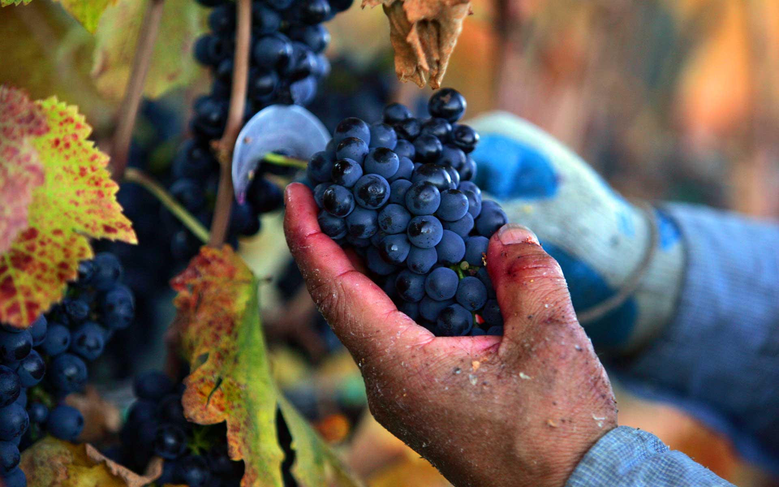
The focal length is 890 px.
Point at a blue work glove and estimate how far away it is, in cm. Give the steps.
Position in the image: (586, 231)
Edge pixels: (485, 115), (665, 322)
Size in pixels = sqrt((665 - 485)^2 + (322 - 115)^2) = 274 px
True size: about 16.3 cm
Distance = focal length * true size / size in pixels = 890 * 16.3 / 274 = 52.9 cm
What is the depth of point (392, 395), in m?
0.330
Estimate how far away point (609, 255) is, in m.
0.523
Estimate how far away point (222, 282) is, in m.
0.377
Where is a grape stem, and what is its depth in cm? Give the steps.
Position in the image: (167, 202)
Edge pixels: (128, 167), (208, 238)
Size in pixels = sqrt((208 - 128)^2 + (238 - 167)^2) = 107 px
True size: about 4.9 cm
Distance = focal length * true size / size in pixels = 890 * 4.9 / 107 = 40.8 cm
